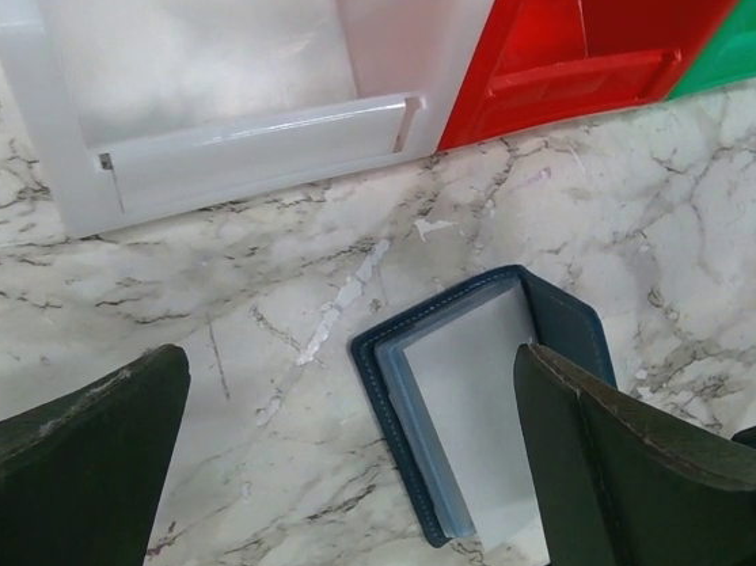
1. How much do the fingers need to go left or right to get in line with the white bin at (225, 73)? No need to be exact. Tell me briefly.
2 in to the left, roughly.
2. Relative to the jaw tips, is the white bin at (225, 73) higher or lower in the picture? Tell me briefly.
The white bin at (225, 73) is higher in the picture.
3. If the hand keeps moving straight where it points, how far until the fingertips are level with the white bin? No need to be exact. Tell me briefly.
About 4 in, forward only.
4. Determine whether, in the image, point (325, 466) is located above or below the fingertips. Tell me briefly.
Point (325, 466) appears below the fingertips in the image.
